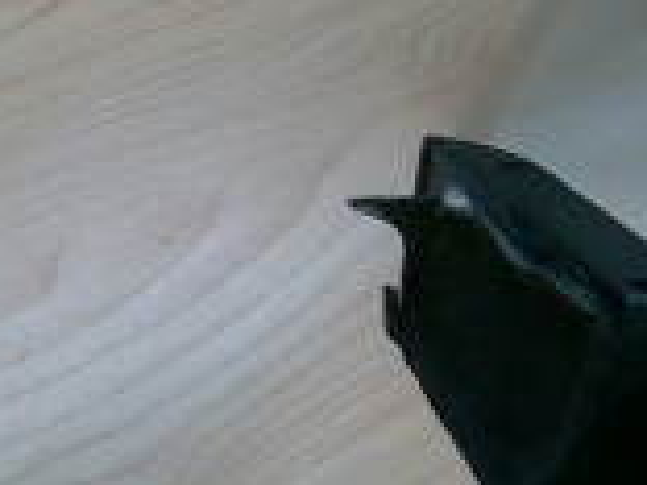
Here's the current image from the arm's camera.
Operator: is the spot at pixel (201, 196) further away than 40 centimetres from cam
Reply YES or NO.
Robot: NO.
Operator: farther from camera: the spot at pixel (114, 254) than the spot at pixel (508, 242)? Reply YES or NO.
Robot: YES.
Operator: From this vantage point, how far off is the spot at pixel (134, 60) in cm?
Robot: Roughly 29.0 centimetres.
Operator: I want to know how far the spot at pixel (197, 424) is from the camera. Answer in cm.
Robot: Roughly 22.0 centimetres.
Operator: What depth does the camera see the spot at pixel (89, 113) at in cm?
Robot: Roughly 27.1 centimetres.
